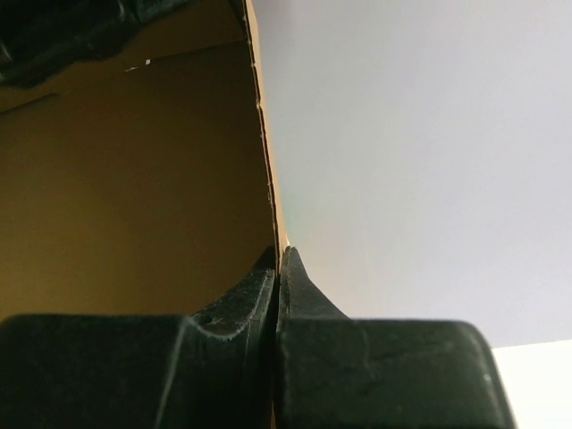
In terms of distance to the camera, between the spot at (105, 258) and the spot at (416, 294) the larger belongs to the spot at (416, 294).
From the lens, the spot at (504, 113) is about 23 inches away.
The spot at (386, 115) is at a depth of 24 inches.
Measured in 3D, the distance from the spot at (105, 258) to the spot at (529, 85) is 25 inches.
